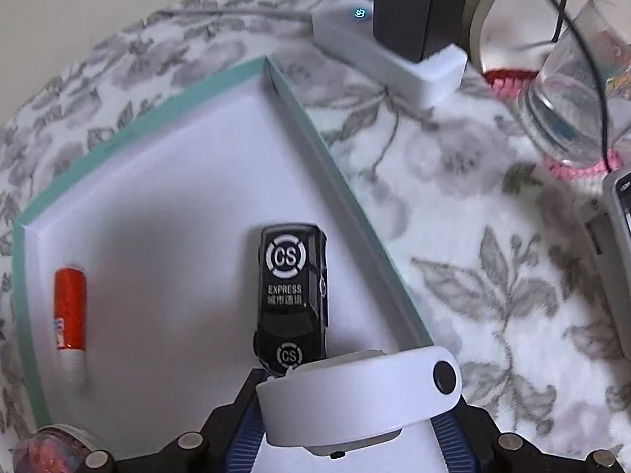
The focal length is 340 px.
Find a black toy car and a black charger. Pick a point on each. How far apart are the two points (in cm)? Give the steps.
Black toy car: pixel (292, 285), depth ≈ 14.2 cm
Black charger: pixel (420, 6), depth ≈ 12.8 cm
Difference across the image ≈ 15.9 cm
Depth difference = 14.2 − 12.8 = 1.4 cm
Distance = √(difference across the image² + depth difference²) = √(15.9² + 1.4²) = 16.0 cm
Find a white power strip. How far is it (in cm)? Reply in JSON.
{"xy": [393, 70], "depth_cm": 18.5}
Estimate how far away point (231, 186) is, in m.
0.186
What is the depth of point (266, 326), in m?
0.143
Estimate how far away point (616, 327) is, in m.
0.161
